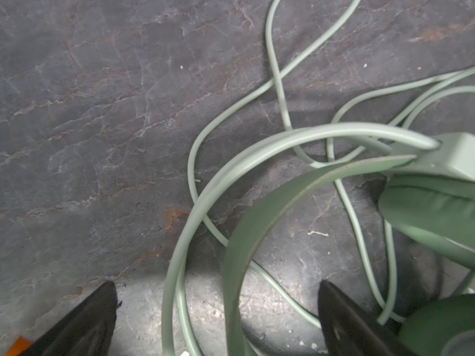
Input: How far must you still advance to be level with the mint-green headset, in cm? Return JSON.
Output: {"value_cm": 1.5}
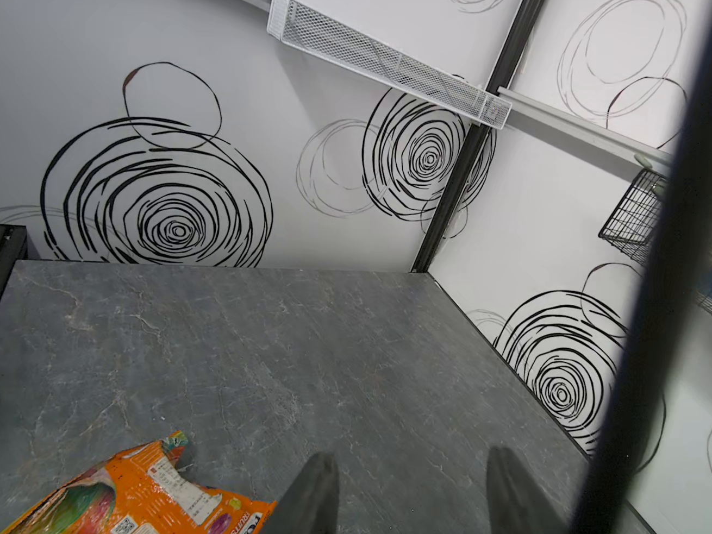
Input: How far must you still advance to be level with the orange snack bag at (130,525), in cm? Return JSON.
Output: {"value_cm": 9.2}
